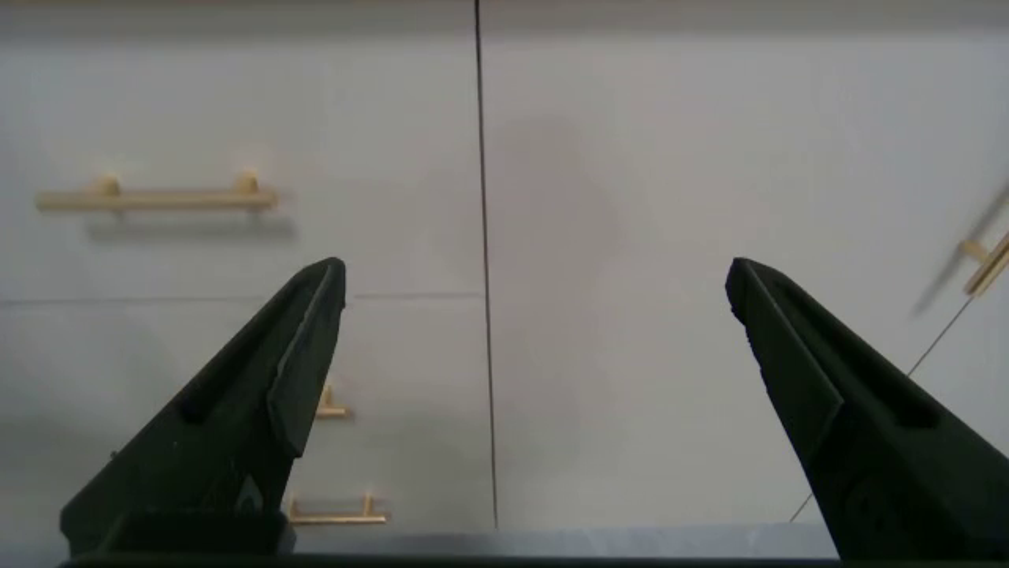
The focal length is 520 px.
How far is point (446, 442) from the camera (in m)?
0.595
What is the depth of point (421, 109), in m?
0.299
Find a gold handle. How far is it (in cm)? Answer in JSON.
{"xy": [103, 198], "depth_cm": 32.6}
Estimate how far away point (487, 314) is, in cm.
43.7
